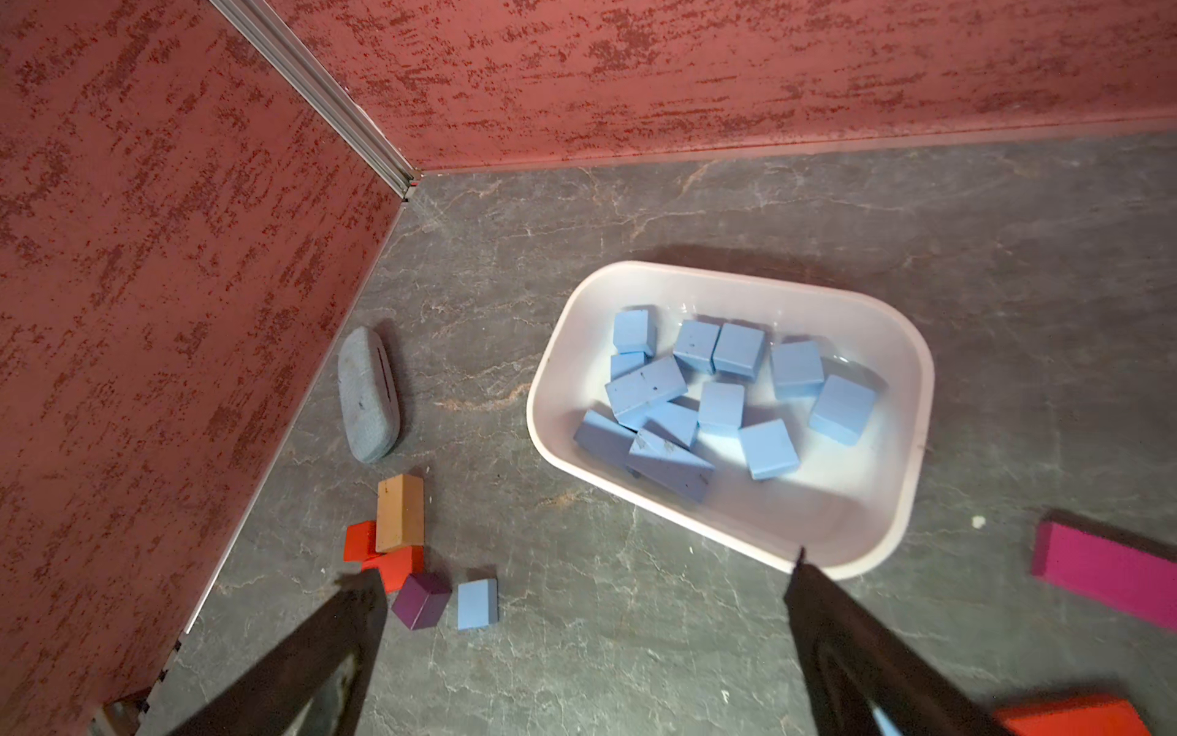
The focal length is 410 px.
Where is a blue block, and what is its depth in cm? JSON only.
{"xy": [770, 456], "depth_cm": 27.2}
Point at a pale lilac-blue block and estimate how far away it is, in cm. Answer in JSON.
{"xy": [737, 354], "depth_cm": 30.7}
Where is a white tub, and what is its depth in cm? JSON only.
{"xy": [840, 507], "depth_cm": 27.2}
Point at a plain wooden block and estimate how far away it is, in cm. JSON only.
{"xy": [402, 492], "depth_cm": 38.1}
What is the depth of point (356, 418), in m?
0.43
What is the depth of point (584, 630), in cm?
30.5
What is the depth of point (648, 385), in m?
0.33
